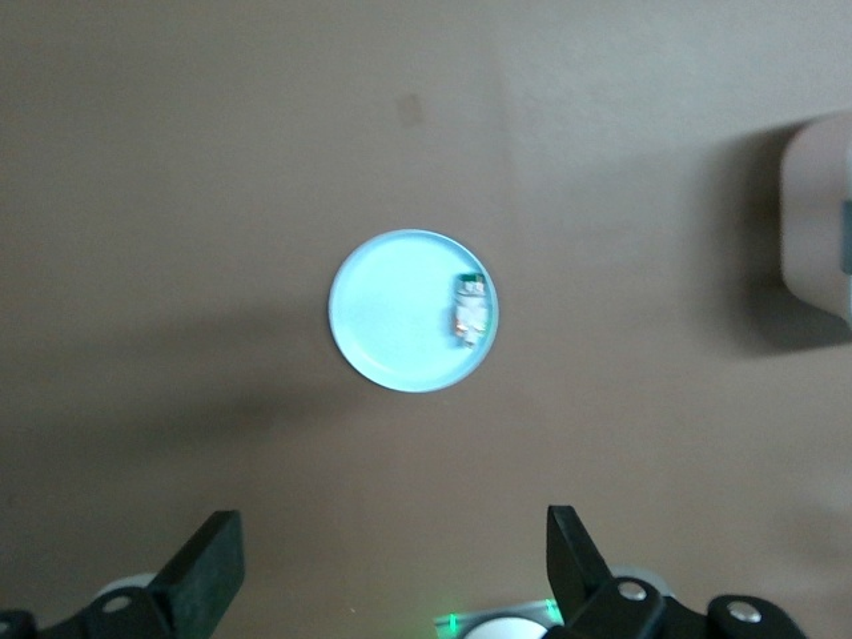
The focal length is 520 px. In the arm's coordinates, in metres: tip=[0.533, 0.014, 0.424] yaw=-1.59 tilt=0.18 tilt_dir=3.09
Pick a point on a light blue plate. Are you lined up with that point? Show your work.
Light blue plate: pixel (392, 306)
Spot straight below the gripper: (423, 279)
Gap right in the image: about -0.035 m
Gap up in the image: about -0.031 m
Image right, in the arm's axes = (cos(yaw), sin(yaw)) = (cos(-1.59), sin(-1.59)) = (-0.019, -1.000)
Image up, in the arm's axes = (-sin(yaw), cos(yaw)) = (1.000, -0.019)
Move = gap right * image right + gap up * image up = -0.035 * (-0.019, -1.000) + (-0.031) * (1.000, -0.019) = (-0.030, 0.036) m
Goal = tip + move = (0.533, 0.014) + (-0.030, 0.036) = (0.503, 0.050) m
Distance to move = sqrt((-0.030)^2 + 0.036^2) = 0.047 m
Lined up (within 0.02 m)? 0.047 >= 0.02, so no
